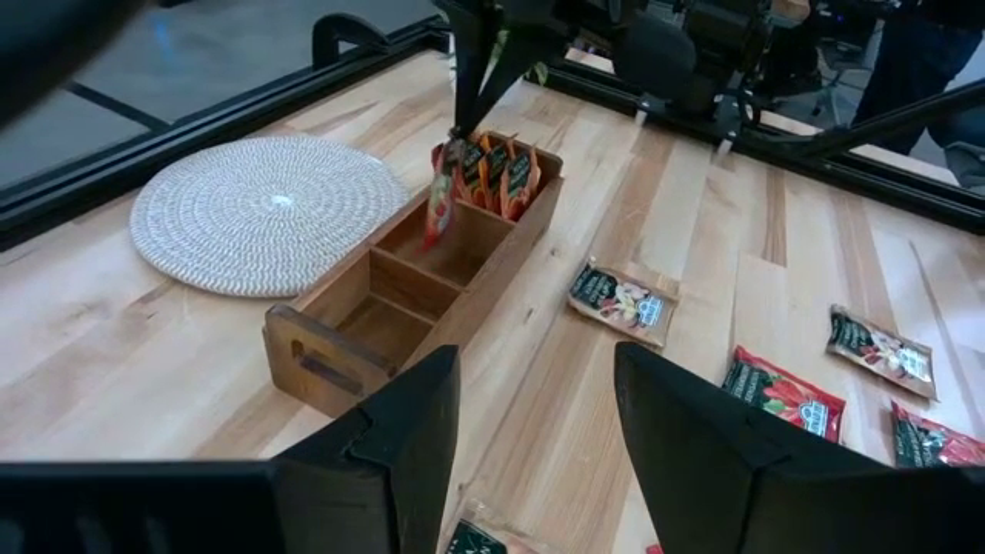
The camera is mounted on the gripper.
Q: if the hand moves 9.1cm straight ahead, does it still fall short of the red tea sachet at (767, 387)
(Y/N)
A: Y
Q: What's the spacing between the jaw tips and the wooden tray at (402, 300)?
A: Around 22.1cm, I'd say.
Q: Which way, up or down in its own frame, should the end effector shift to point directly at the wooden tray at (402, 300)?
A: Move down.
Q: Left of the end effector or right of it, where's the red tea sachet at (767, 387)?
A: My answer: right.
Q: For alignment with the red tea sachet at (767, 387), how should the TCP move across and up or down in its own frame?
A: Move 17.2cm right and 12.5cm down.
